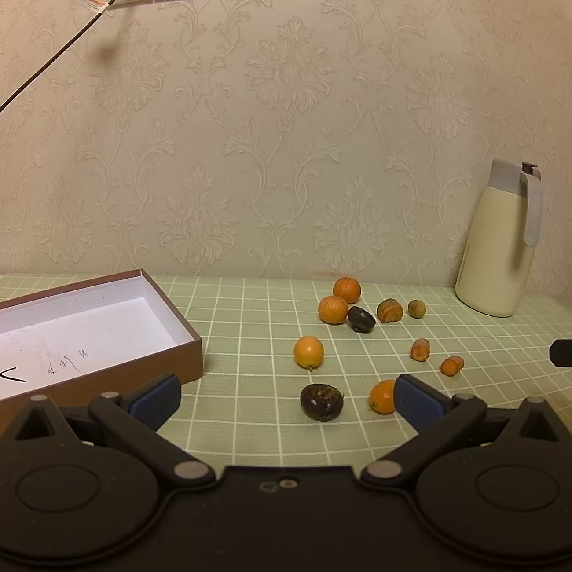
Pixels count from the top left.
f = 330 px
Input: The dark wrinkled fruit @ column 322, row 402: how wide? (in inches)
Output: 1.5 inches.
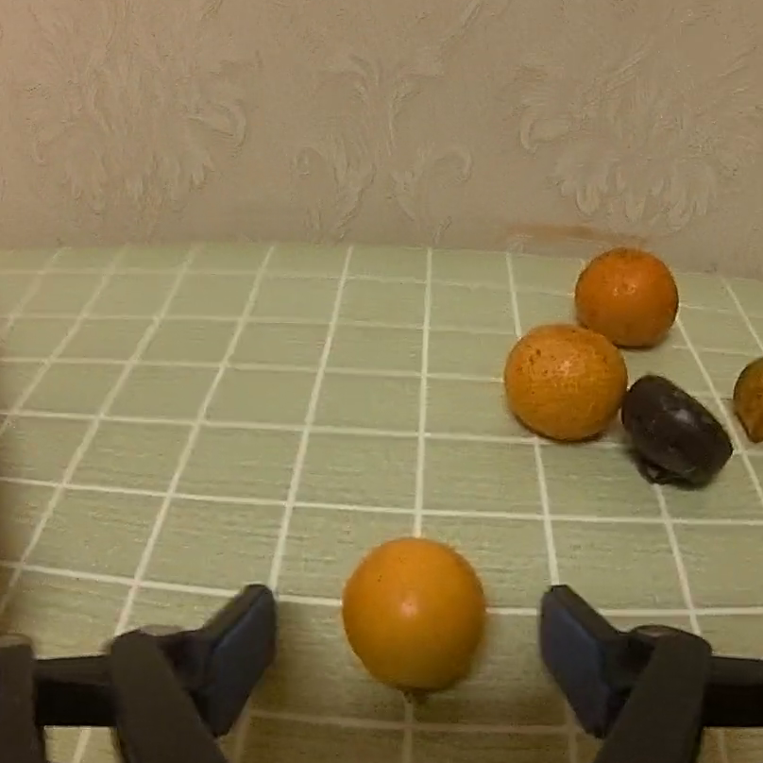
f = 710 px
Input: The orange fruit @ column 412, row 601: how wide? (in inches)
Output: 1.3 inches.
